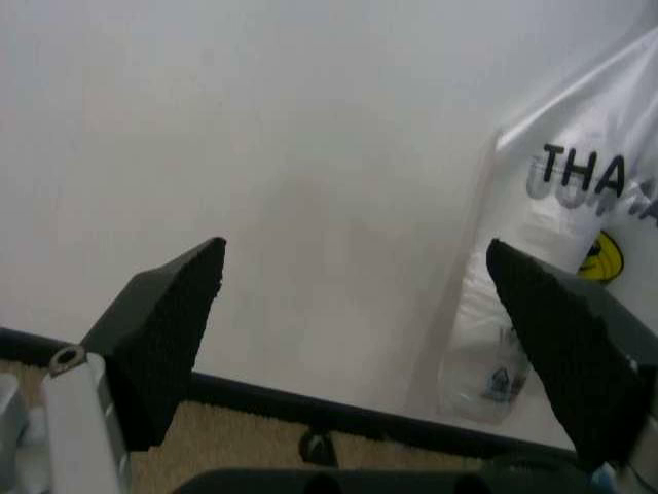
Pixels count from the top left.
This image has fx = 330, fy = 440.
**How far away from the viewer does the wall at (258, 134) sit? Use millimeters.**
382 mm

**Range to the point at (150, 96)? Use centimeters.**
36.8 cm

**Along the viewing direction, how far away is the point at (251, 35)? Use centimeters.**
34.0 cm

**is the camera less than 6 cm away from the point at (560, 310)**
no

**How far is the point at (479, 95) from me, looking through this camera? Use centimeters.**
35.6 cm

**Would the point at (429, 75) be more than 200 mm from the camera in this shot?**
yes

